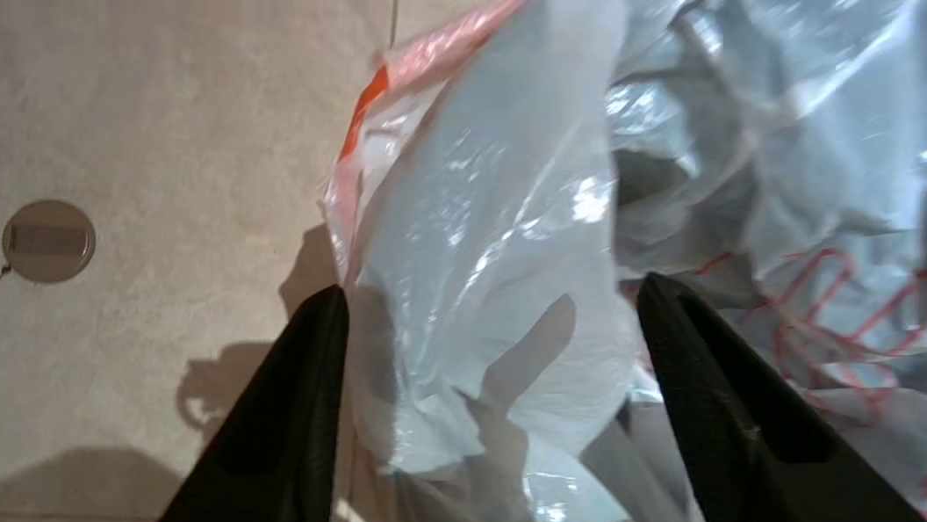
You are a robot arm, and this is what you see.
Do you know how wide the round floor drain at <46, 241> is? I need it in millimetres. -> 60 mm
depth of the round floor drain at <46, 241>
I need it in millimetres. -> 397 mm
